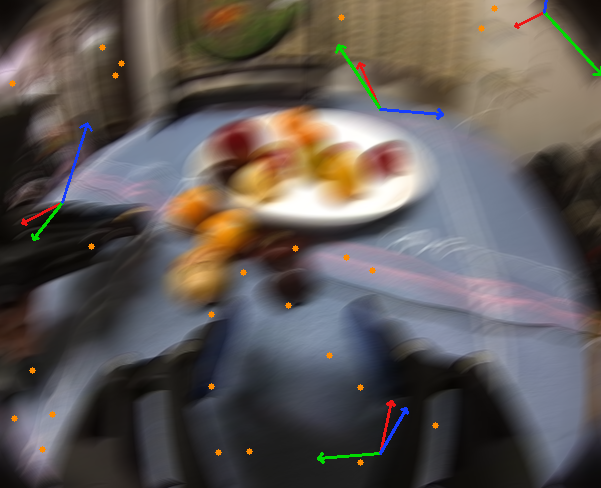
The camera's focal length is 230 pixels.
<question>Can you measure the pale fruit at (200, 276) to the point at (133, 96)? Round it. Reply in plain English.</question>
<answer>The 3D distance between the pale fruit at (200, 276) and the point at (133, 96) comes to 162 centimetres.</answer>
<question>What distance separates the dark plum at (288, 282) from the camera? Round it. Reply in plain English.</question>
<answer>The dark plum at (288, 282) appears at a camera distance of 14 centimetres.</answer>
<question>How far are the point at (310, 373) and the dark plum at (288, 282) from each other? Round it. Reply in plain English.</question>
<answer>The 3D distance between the point at (310, 373) and the dark plum at (288, 282) comes to 6 centimetres.</answer>
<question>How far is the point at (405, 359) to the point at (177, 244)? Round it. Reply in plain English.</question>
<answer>The straight-line distance between the point at (405, 359) and the point at (177, 244) is 19 centimetres.</answer>
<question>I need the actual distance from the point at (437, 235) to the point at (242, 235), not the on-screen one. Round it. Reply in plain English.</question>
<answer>The segment joining the point at (437, 235) and the point at (242, 235) has a length of 17 centimetres.</answer>
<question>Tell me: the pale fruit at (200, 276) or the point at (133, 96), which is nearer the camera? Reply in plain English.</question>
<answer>In the comparison between the pale fruit at (200, 276) and the point at (133, 96), the closer to the camera is the pale fruit at (200, 276).</answer>
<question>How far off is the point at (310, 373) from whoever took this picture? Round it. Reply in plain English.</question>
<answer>The image puts the point at (310, 373) at a depth of 12 centimetres.</answer>
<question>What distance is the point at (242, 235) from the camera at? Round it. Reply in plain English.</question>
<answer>Measured from the camera, the point at (242, 235) is 16 centimetres away.</answer>
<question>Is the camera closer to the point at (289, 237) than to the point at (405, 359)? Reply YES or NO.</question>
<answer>NO.</answer>
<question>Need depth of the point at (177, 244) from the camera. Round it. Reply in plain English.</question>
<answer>The camera is separated from the point at (177, 244) by 19 centimetres.</answer>
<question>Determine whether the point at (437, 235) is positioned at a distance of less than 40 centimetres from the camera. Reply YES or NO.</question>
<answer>YES.</answer>
